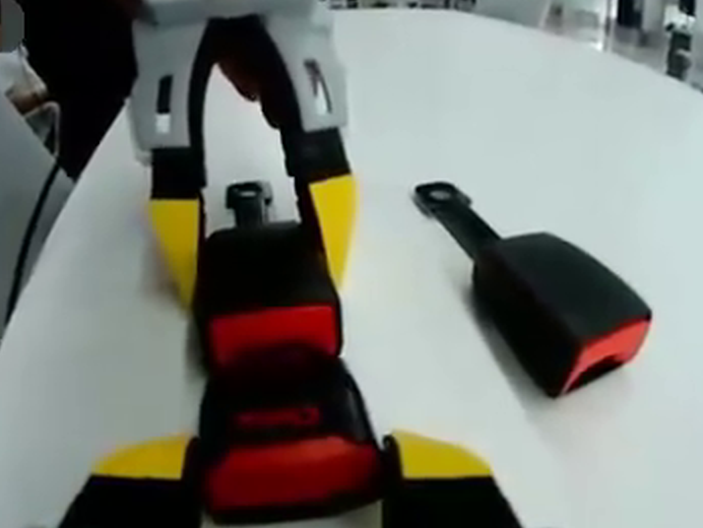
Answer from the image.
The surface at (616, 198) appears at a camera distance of 269 mm.
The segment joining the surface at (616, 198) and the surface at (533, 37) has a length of 933 mm.
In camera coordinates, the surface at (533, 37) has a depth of 961 mm.
